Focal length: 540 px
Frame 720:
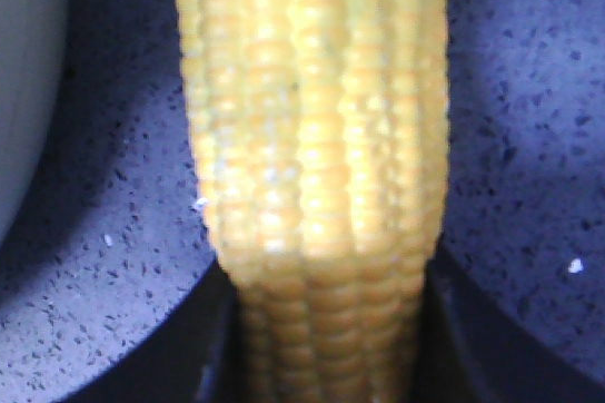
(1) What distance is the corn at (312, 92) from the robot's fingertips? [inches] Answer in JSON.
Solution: {"result_in": 2.1}
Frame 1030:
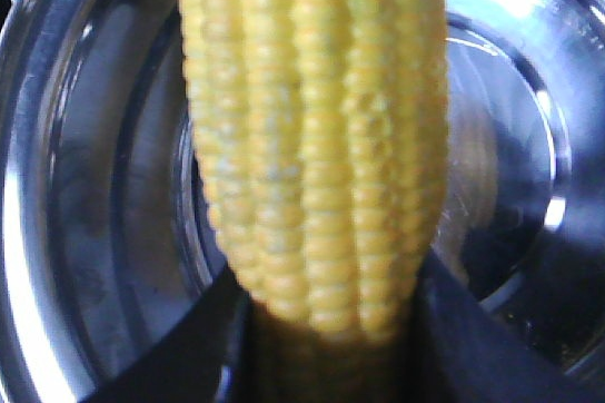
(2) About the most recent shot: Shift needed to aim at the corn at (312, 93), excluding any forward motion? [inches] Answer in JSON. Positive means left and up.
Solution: {"left_in": 0.1, "up_in": 1.9}
